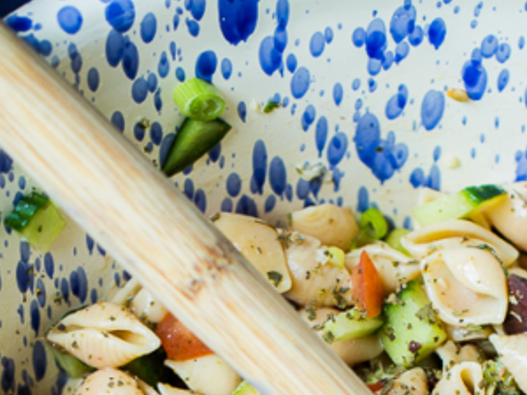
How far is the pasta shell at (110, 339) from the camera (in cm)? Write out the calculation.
Endpoints: (47, 337), (160, 345)
True size ≈ 2.6 cm
Size in the image = √((160 − 47)² + (345 − 337)²) = 113 px
Focal length ≈ 2820 px
Distance = focal length × true size ÷ size in the image = 2820 × 2.6 ÷ 113 = 64.9 cm
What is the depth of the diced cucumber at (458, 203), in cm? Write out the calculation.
Endpoints: (412, 217), (506, 191)
True size ≈ 2.3 cm
Size in the image = √((506 − 412)² + (217 − 191)²) = 98 px
Distance = focal length × true size ÷ size in the image = 2820 × 2.3 ÷ 98 = 66.2 cm
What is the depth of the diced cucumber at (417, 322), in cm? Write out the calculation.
Endpoints: (393, 293), (423, 360)
True size ≈ 1.7 cm
Size in the image = √((423 − 393)² + (360 − 293)²) = 73 px
Distance = focal length × true size ÷ size in the image = 2820 × 1.7 ÷ 73 = 65.7 cm
